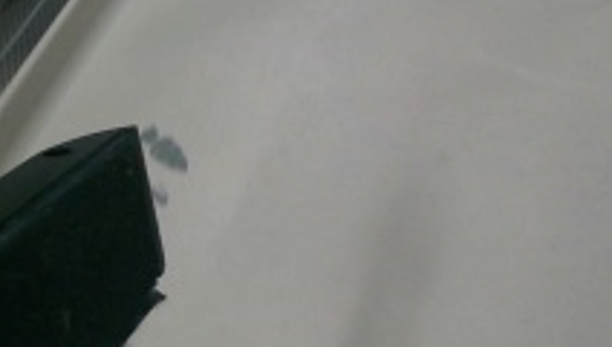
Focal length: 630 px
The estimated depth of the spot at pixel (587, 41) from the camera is 22 cm.
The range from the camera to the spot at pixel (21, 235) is 7 cm.
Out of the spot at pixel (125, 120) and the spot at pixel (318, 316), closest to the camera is the spot at pixel (318, 316).
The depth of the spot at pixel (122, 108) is 22 cm.
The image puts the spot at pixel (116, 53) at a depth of 23 cm.
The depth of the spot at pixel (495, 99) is 21 cm.
